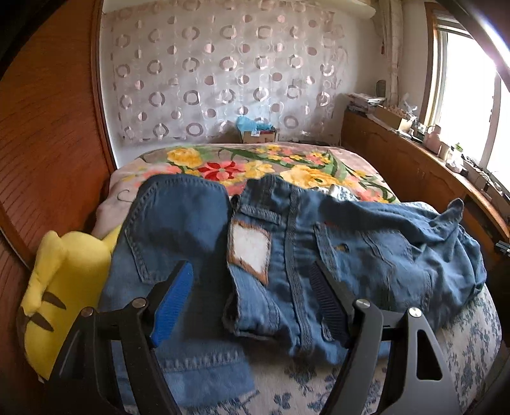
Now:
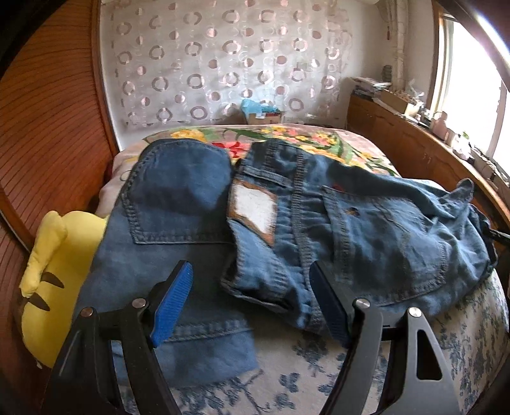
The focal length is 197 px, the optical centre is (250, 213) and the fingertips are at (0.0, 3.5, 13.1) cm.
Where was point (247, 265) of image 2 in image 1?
[245, 307]
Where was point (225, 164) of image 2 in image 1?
[222, 203]
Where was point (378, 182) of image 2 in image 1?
[368, 216]
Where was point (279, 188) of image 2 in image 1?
[273, 226]
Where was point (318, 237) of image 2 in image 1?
[308, 274]
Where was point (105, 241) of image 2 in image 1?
[112, 278]
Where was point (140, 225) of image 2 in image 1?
[145, 264]
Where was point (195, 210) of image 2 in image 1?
[196, 252]
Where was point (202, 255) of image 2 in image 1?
[203, 297]
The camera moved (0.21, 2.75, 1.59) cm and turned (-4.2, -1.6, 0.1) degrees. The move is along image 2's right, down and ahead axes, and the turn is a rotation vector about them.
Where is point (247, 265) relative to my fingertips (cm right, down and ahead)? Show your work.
Match in image 1: (245, 307)
Lens distortion: too large to triangulate
Depth by eye ≈ 12.5 cm
Right of the camera = (x - centre x) × depth / focal length = (247 - 250) × 12.5 / 197 = -0.2 cm
Down from the camera = (y - centre y) × depth / focal length = (265 - 213) × 12.5 / 197 = 3.3 cm
From the fingertips = (right, down, depth) - fingertips = (-0.2, 3.3, 12.5) - (0.0, 3.5, 13.1) = (-0.2, -0.2, -0.6) cm
Between the fingers? yes
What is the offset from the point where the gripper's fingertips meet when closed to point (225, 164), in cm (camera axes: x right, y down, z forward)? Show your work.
Match in image 1: (222, 203)
Lens distortion: small
Corrected for the turn = (222, 203) rotated by (4.2, 1.6, -0.1) degrees = (227, 189)
Shift in y = 189 - 164 = 25 px
Pixels from centre = 189 - 213 = -24 px
Depth = (focal length × move down - pixels from centre × move ahead) / shift = (197 × 2.75 - (-24) × 1.59) / 25 = (541.75 - (-38.16)) / 25 = 579.91 / 25 = 23.2 cm
Right of the camera ≈ -3.1 cm
Down from the camera ≈ -5.9 cm
From the fingertips = (right, down, depth) - fingertips = (-3.1, -5.9, 23.2) - (0.0, 3.5, 13.1) = (-3.1, -9.4, 10.1) cm
Between the fingers? no
